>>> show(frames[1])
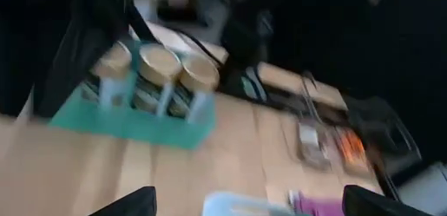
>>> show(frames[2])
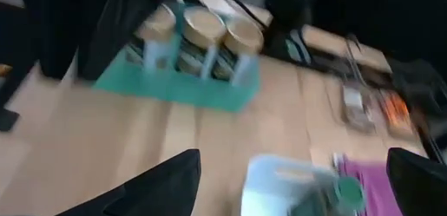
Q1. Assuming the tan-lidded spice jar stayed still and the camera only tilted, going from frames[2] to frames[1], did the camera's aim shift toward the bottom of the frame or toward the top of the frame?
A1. toward the top of the frame

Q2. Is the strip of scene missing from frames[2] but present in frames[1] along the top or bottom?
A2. top

